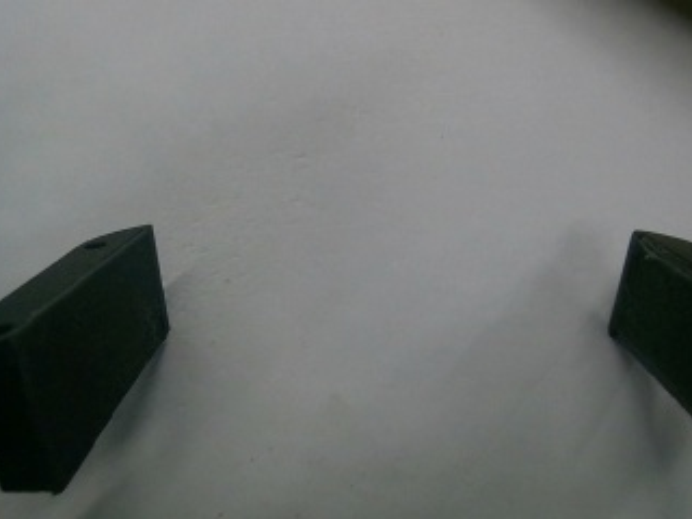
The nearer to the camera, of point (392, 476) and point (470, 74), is point (392, 476).
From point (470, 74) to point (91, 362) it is 112 millimetres.
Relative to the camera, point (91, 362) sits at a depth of 69 millimetres.
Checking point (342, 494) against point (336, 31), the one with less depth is point (342, 494).
